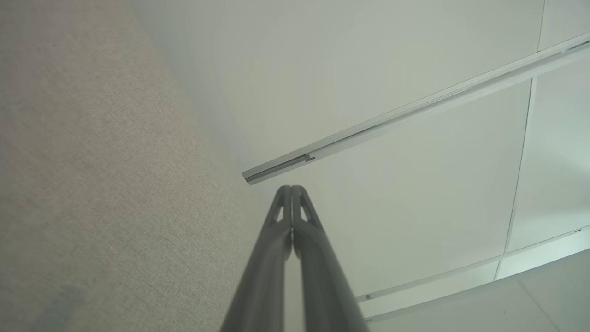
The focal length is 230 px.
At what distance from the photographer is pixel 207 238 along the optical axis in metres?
0.264

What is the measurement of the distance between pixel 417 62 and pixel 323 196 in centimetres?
53.7

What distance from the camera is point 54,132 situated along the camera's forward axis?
0.149m

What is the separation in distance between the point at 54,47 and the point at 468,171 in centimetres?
111.9

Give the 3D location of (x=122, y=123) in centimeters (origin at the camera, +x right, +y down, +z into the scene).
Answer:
(-16.3, -4.8, 20.8)

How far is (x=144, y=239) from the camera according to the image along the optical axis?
0.187m

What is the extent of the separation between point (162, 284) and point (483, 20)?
3.010 ft

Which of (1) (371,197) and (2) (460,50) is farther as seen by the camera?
(1) (371,197)

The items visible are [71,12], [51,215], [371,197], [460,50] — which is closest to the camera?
[51,215]

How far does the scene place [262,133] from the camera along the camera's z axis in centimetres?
72.2

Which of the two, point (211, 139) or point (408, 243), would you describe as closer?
point (211, 139)

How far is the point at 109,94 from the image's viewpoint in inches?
8.10

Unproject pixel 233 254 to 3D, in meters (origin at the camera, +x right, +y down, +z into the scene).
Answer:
(-0.083, 0.106, 0.300)

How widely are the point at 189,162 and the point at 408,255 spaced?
1154 millimetres

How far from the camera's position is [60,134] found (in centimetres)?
15.3

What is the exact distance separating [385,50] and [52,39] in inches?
26.74

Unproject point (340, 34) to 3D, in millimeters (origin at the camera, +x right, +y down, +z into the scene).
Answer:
(119, -372, 590)

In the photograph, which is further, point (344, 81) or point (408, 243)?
point (408, 243)

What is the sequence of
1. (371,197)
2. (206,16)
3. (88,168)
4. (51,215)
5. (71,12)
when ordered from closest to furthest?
(51,215) → (88,168) → (71,12) → (206,16) → (371,197)

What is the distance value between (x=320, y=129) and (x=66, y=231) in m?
0.665

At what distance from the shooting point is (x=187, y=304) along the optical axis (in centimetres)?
20.4

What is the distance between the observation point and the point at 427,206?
94.8 centimetres

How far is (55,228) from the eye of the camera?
0.132 metres
